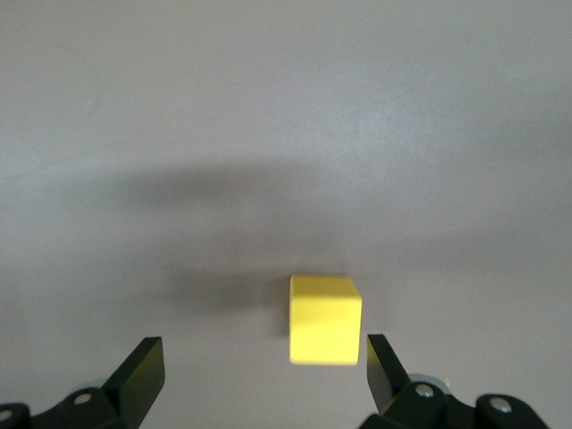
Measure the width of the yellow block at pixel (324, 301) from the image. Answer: About 2.0 inches
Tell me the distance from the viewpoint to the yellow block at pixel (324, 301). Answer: About 9.6 inches
